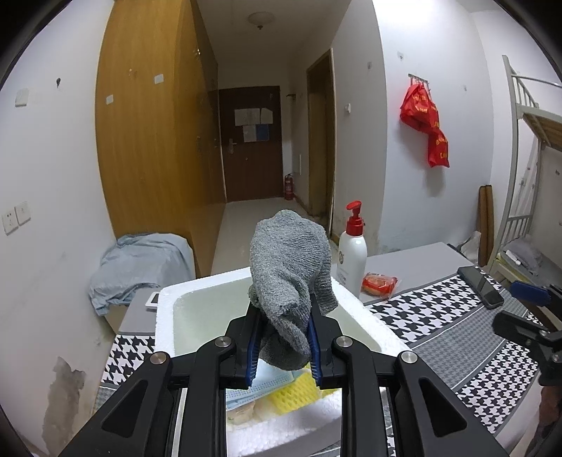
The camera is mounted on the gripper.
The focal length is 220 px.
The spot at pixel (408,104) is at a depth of 95.1 cm.
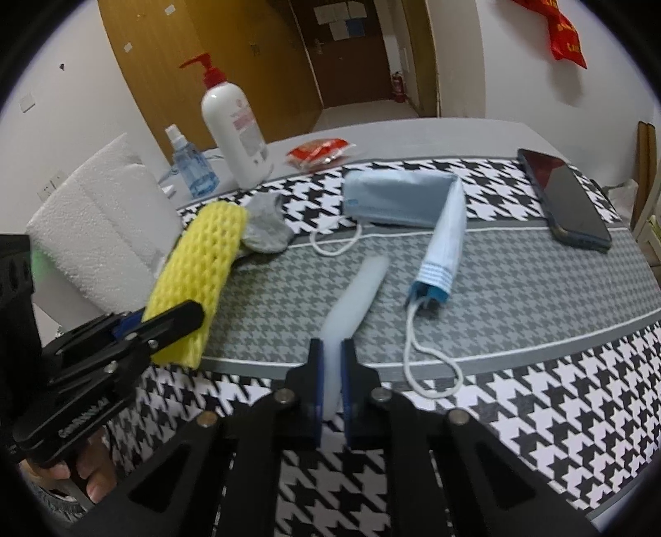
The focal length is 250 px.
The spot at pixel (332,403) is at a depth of 11.6 cm.
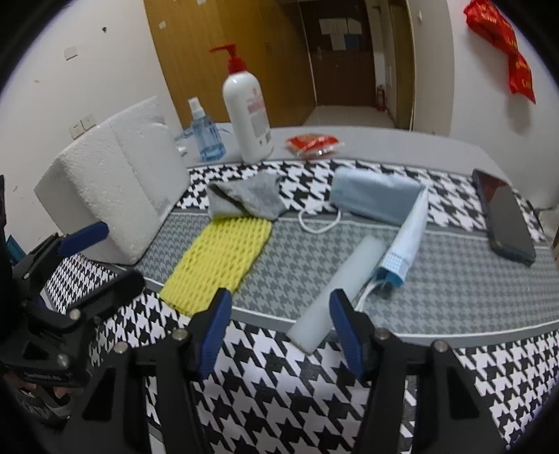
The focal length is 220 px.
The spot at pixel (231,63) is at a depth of 22.1 cm.
